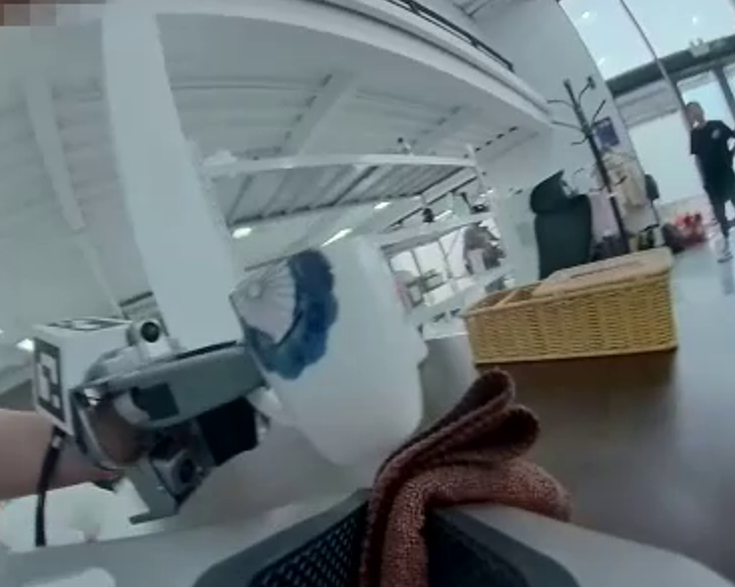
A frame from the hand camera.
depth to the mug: 11.7 cm
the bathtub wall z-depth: bathtub wall not found
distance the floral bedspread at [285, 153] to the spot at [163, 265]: no floral bedspread in this image
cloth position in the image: [415, 523]
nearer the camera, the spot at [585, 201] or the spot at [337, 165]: the spot at [585, 201]
